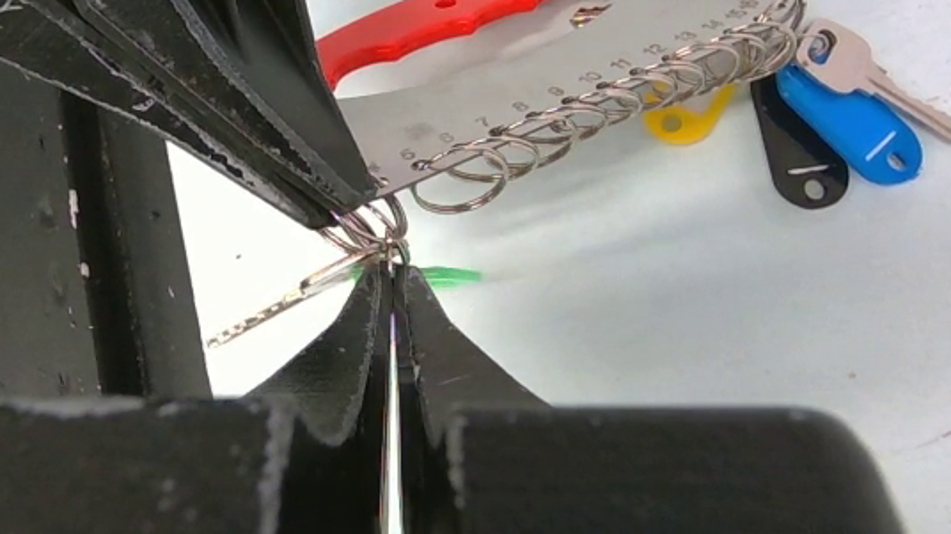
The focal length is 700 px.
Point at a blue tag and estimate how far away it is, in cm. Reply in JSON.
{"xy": [879, 144], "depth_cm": 19.8}
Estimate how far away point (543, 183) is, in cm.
22.8
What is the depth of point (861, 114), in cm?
20.1
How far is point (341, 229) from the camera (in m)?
0.145
